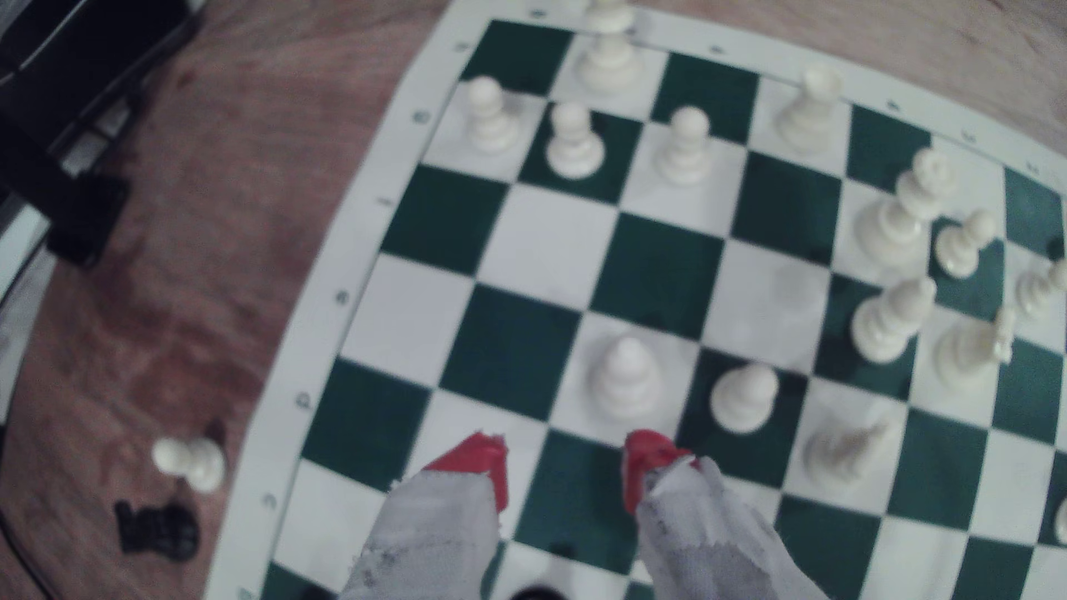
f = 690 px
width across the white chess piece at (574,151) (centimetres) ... 1.8
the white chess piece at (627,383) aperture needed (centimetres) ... 2.2
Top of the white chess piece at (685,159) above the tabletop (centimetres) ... 3.0
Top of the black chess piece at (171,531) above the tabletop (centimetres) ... 3.6
